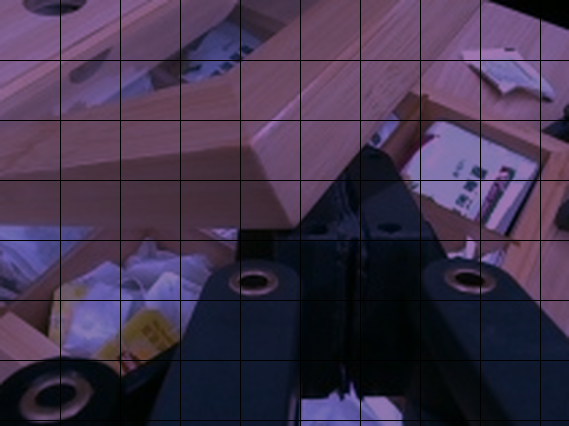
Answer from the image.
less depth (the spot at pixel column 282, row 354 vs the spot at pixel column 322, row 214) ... The spot at pixel column 282, row 354
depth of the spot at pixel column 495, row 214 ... 273 mm
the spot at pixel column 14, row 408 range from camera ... 58 mm
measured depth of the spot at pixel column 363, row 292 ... 87 mm
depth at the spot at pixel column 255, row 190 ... 80 mm
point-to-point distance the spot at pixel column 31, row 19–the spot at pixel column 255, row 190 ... 437 mm
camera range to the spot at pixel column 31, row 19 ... 445 mm
